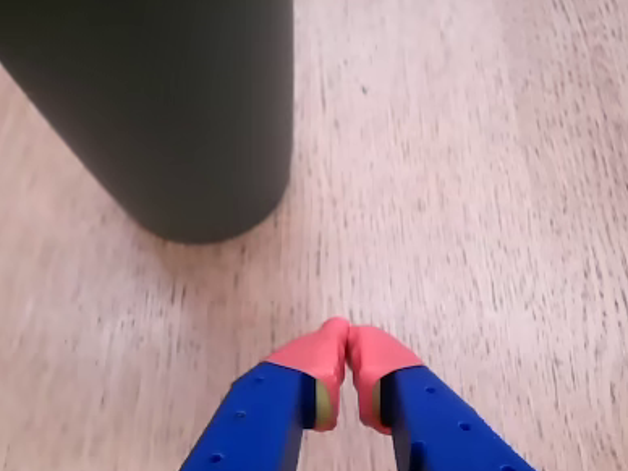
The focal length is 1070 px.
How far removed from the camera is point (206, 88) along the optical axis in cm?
23.3

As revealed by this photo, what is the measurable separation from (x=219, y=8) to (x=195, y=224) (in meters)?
0.097

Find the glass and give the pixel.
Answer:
[167,65]

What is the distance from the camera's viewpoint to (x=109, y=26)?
0.197 m

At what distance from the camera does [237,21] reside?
221 millimetres

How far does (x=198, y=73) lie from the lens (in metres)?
0.226

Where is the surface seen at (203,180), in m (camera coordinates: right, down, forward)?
(-0.028, -0.014, 0.272)

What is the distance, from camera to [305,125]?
0.357 m

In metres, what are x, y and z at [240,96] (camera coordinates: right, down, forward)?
(-0.017, -0.032, 0.246)

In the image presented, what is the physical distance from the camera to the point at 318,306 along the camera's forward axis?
0.305 metres

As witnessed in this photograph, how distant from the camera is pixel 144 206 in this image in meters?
0.287

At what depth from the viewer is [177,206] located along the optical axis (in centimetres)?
28.4
